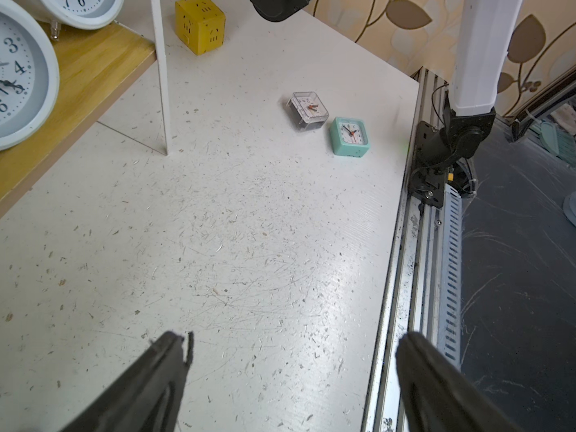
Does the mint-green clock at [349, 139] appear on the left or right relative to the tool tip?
right

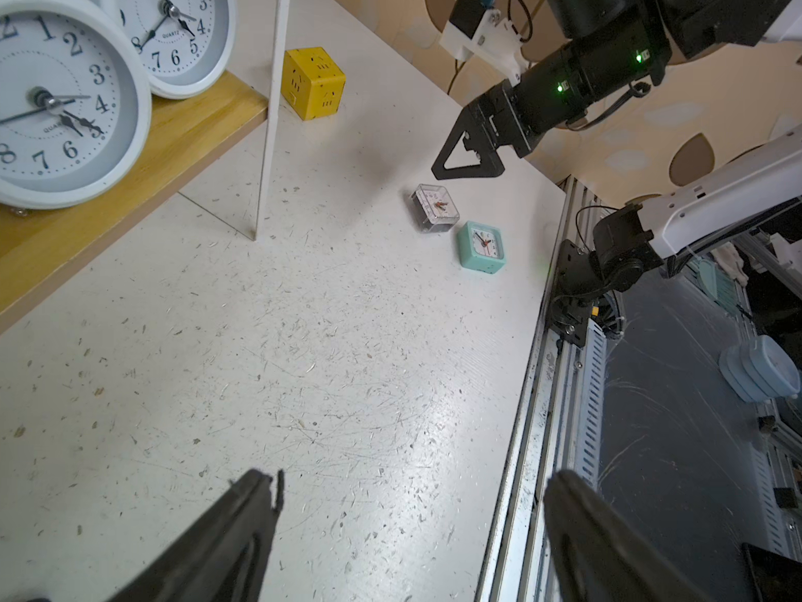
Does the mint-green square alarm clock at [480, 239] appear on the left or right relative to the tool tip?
right

